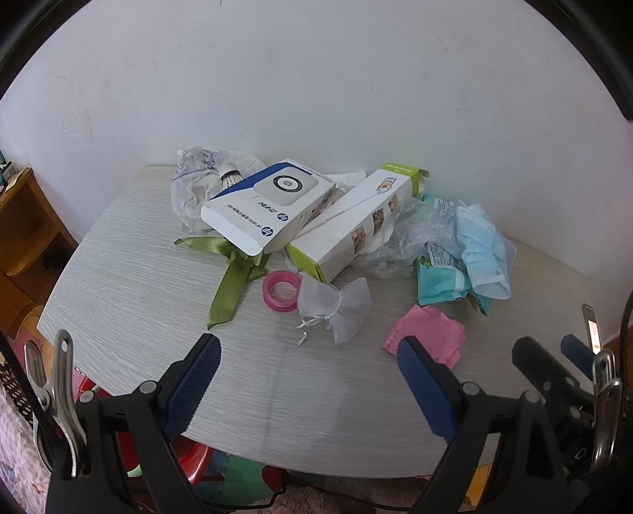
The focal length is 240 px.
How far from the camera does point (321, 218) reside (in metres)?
0.294

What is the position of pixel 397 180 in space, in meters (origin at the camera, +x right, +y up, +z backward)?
(0.115, 0.108, -0.317)

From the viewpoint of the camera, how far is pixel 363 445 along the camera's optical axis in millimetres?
192

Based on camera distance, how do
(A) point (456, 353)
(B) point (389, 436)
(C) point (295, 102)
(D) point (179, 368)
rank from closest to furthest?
(D) point (179, 368) → (B) point (389, 436) → (A) point (456, 353) → (C) point (295, 102)

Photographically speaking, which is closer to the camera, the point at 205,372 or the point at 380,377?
the point at 205,372

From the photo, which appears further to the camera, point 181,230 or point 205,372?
point 181,230

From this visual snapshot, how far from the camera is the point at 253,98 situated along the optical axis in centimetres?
30.1

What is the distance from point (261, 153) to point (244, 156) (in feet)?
0.109

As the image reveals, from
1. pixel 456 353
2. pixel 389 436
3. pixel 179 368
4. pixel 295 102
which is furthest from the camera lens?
pixel 295 102

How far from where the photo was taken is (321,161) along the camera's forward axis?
378 mm

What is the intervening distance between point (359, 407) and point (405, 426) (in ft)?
0.197

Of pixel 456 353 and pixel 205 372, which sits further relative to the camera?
pixel 456 353

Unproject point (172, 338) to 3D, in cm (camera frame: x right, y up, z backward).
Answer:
(-17.3, -9.6, -24.2)

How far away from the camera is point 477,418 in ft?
0.163

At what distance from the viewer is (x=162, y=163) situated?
1.321 feet

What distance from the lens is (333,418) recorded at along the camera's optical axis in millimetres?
209

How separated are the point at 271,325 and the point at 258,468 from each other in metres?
0.835

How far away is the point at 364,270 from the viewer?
1.014ft

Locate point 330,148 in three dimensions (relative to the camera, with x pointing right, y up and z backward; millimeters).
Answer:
(24, 172, -357)

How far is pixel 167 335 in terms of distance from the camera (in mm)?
243

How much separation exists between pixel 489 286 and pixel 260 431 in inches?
12.04

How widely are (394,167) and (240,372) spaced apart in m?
0.349

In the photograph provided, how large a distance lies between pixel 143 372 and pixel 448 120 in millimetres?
542
